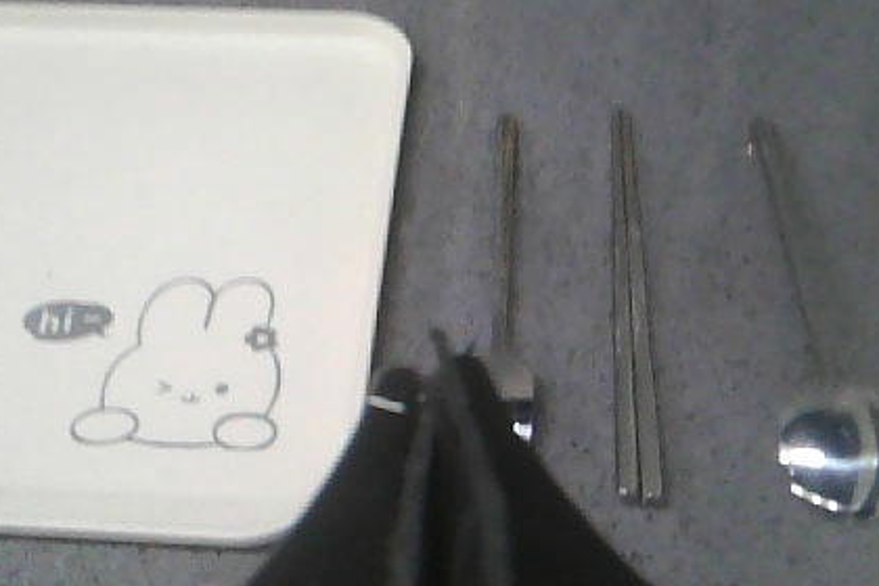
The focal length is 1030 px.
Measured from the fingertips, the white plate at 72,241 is 31.5cm away.
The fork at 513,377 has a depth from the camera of 34.3cm.
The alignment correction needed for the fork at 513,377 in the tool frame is 2.8cm right and 11.7cm down.
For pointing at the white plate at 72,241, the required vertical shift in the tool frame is down.
